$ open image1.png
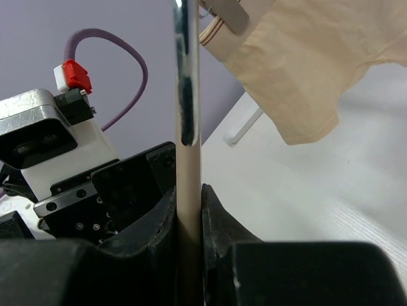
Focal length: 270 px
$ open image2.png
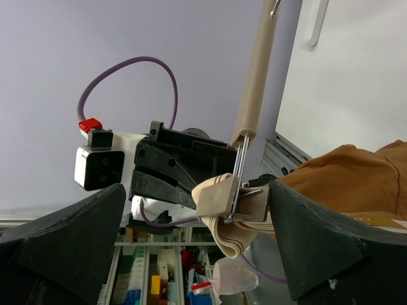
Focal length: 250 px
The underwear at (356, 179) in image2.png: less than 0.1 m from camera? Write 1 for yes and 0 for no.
0
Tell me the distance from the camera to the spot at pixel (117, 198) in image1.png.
0.183 m
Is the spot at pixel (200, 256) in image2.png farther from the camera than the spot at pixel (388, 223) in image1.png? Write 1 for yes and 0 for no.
1
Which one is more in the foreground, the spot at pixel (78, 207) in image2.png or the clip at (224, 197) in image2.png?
the spot at pixel (78, 207) in image2.png
